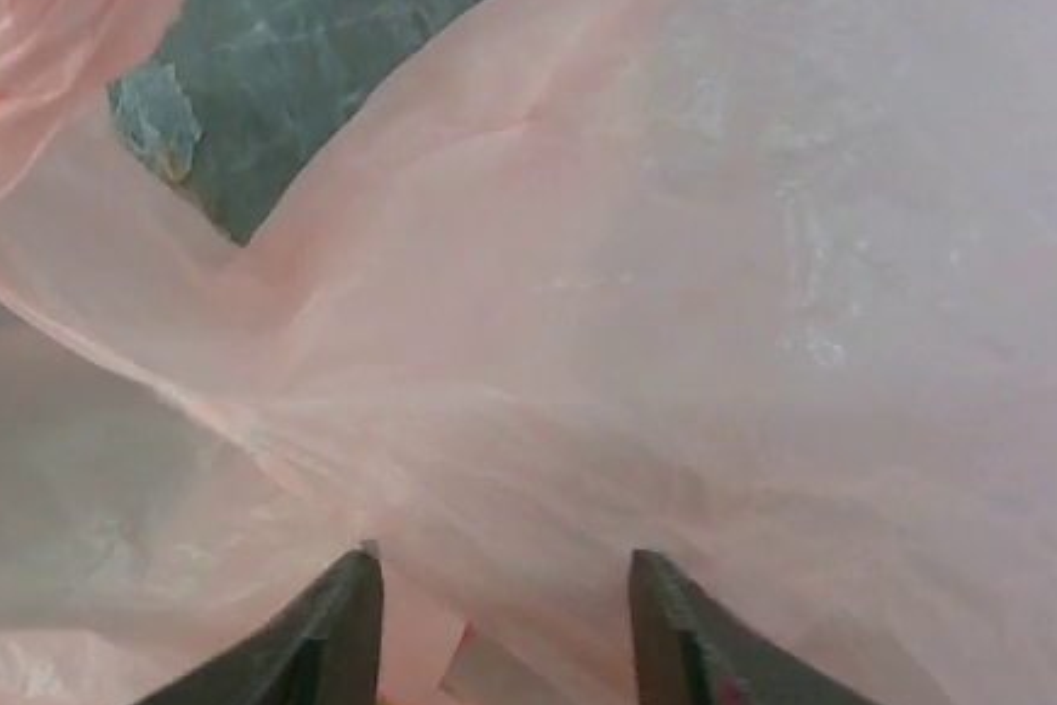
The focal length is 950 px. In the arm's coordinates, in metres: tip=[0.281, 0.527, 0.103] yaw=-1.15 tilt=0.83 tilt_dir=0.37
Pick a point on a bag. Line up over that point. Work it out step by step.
Bag: pixel (817, 246)
Going straight down, the gripper lands at: (496, 547)
Gap right in the image ≈ 0.074 m
Gap up in the image ≈ 0.062 m
Image right, in the arm's axes = (cos(yaw), sin(yaw)) = (cos(-1.15), sin(-1.15)) = (0.408, -0.913)
Image up, in the arm's axes = (-sin(yaw), cos(yaw)) = (0.913, 0.408)
Move = gap right * image right + gap up * image up = 0.074 * (0.408, -0.913) + 0.062 * (0.913, 0.408) = (0.087, -0.042) m
Target = tip + move = (0.281, 0.527) + (0.087, -0.042) = (0.368, 0.485) m
Distance to move = sqrt(0.087^2 + (-0.042)^2) = 0.097 m
Already lined up (within 0.02 m)? 0.097 >= 0.02, so no
